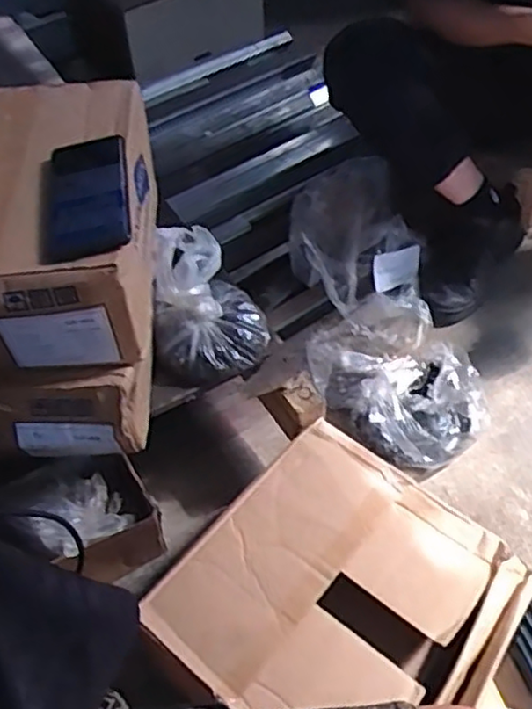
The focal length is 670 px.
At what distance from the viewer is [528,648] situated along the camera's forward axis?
2.201 ft

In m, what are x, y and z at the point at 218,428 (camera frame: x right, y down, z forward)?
(-0.069, 0.107, 0.967)

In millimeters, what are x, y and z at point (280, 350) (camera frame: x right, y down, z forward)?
(19, -4, 849)

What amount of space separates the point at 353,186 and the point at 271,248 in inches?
7.04

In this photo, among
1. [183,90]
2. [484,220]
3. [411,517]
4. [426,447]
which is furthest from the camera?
[183,90]

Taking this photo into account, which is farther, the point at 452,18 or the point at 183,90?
the point at 183,90

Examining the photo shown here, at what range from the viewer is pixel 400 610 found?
686mm

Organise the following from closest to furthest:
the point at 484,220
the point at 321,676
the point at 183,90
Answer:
the point at 321,676, the point at 484,220, the point at 183,90

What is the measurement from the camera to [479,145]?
3.949 ft

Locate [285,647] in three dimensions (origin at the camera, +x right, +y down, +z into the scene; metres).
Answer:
(0.019, 0.291, 0.660)

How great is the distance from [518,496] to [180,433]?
1.556ft

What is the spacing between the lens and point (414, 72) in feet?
3.328

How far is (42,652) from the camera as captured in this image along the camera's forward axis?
1.053ft

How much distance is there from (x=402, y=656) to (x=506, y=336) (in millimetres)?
580

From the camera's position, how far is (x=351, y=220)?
1125 millimetres

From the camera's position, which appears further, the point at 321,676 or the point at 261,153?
the point at 261,153

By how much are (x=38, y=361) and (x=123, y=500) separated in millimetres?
250

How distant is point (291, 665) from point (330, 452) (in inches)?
9.62

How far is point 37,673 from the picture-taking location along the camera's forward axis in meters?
0.317

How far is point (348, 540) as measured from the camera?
0.723 meters

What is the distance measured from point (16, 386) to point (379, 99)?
721 millimetres

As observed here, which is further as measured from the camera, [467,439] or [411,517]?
[467,439]

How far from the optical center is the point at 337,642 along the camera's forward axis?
2.186ft
